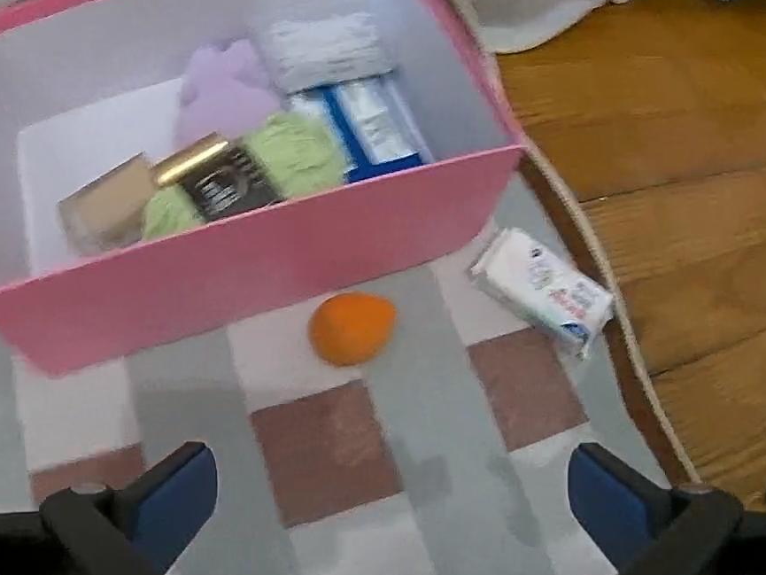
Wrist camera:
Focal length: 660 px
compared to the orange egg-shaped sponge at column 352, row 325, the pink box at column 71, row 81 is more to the left in this shot.
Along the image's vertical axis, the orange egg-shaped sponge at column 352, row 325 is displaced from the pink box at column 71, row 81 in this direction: down.
